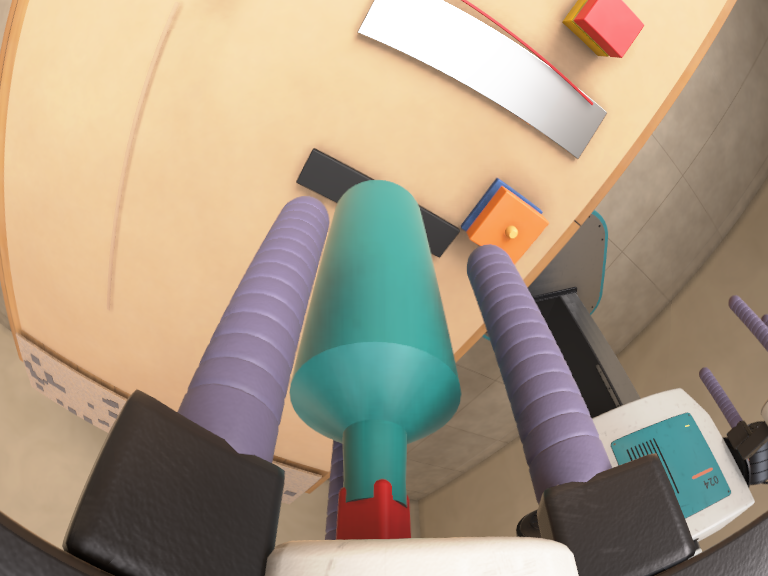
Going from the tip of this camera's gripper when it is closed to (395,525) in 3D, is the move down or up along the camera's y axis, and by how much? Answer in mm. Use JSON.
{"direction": "down", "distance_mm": 57}

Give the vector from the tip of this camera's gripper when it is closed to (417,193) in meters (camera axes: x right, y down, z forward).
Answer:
(0.043, -0.117, 0.318)

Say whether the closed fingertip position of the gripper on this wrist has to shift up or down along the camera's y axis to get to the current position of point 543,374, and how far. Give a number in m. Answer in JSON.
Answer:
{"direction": "down", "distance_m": 0.024}

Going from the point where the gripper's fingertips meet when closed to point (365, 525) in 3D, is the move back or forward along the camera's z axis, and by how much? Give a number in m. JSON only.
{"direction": "back", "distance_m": 0.072}

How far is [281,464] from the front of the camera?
0.848 m

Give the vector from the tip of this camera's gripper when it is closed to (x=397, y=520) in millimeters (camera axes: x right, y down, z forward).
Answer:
(3, 57, -69)

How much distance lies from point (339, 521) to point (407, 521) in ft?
0.054

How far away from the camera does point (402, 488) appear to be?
8.0 centimetres

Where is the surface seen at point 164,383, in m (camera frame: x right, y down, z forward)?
(-0.481, 0.209, 0.685)

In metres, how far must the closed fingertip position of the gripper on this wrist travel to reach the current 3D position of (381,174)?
0.334

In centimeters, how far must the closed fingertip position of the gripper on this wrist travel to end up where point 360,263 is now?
1.9

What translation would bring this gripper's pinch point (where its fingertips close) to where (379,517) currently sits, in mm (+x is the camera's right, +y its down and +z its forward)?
(-2, 54, -72)

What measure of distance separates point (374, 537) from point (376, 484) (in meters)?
0.013

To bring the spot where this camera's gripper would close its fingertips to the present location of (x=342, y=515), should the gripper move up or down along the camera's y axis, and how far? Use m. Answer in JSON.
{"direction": "down", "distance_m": 0.057}

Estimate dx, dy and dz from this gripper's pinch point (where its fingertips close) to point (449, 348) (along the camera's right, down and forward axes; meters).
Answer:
(0.019, 0.022, -0.033)

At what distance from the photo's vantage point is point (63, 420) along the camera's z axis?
5.232 ft

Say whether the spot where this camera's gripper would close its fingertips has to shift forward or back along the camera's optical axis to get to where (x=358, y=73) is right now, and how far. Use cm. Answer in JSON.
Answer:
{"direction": "forward", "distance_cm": 23.1}

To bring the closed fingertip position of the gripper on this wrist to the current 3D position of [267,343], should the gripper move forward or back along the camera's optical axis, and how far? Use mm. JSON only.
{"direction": "back", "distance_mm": 80}

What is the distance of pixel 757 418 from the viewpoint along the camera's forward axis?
858 millimetres

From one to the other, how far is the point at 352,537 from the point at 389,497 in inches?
0.50
